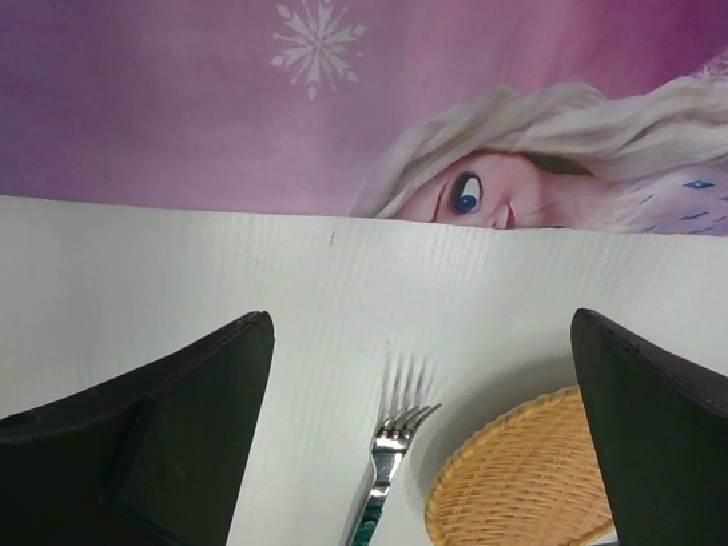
### To get my fingers lined up with the woven orange plate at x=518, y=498, which way and how far do I move sideways? Answer in a sentence.
It comes to 6.9 centimeters right.

### How far must I push the gripper forward so the fingertips line up with the woven orange plate? Tell me briefly.
Roughly 2.1 centimeters.

